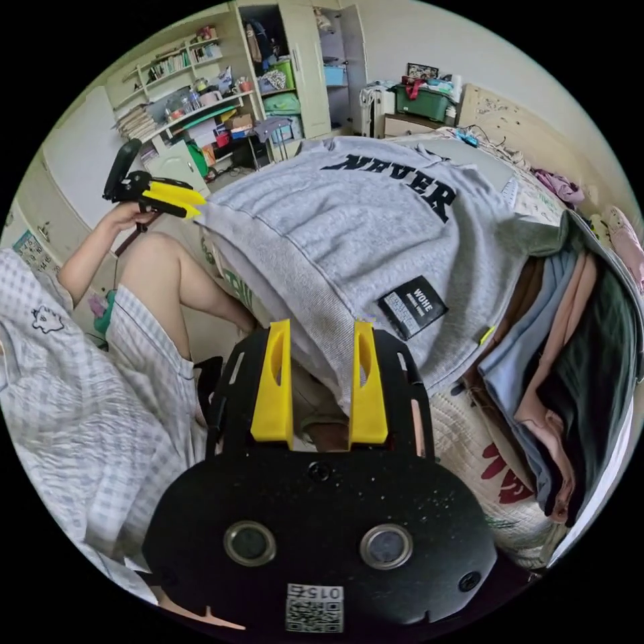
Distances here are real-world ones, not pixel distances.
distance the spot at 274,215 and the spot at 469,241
0.337m

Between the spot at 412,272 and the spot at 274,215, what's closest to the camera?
the spot at 412,272

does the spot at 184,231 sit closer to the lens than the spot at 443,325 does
no

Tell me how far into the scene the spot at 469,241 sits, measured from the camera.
0.237m

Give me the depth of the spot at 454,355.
0.187m

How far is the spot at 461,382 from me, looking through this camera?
0.205m

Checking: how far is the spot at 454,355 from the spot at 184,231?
2.196m

